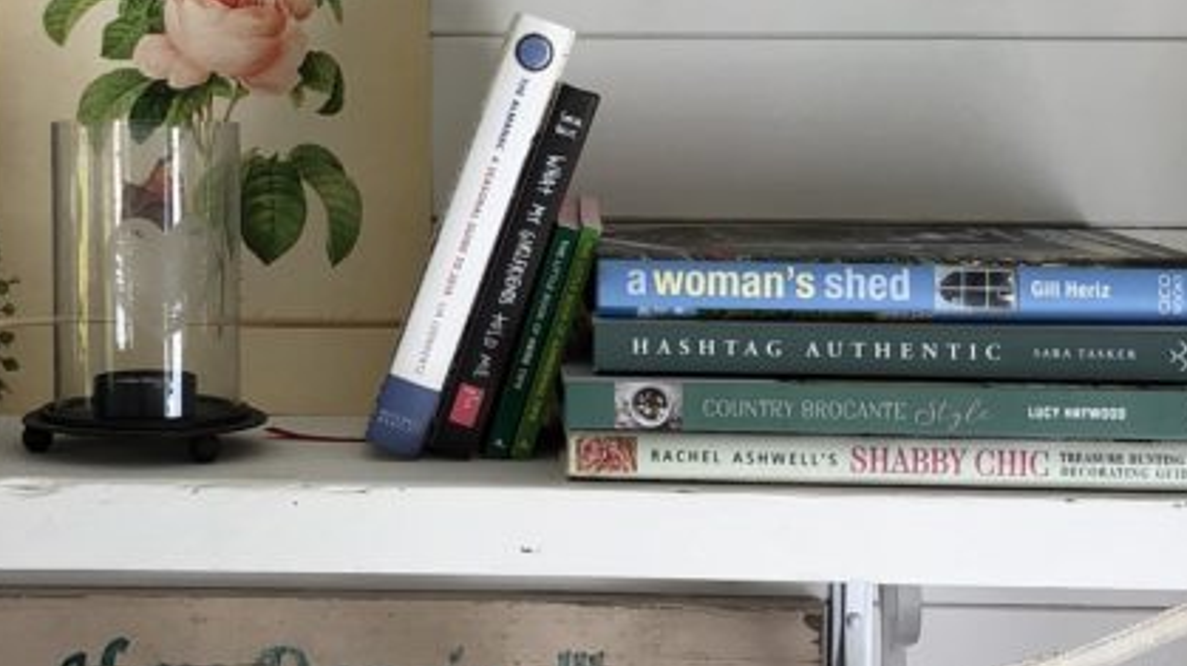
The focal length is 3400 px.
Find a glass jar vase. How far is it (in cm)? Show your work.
Position in the image: (145, 276)
Opposite edges: (145, 131), (148, 429)
Apparent size = sqrt((148 - 145)**2 + (429 - 131)**2) = 298 px
Real size ~ 12.4 cm
Distance = focal length * real size / apparent size = 3400 * 12.4 / 298 = 141.5 cm
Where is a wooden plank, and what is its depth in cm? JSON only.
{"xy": [398, 517], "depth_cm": 133.2}
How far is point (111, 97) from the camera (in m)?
1.51
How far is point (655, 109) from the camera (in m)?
1.51
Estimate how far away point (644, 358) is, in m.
1.35
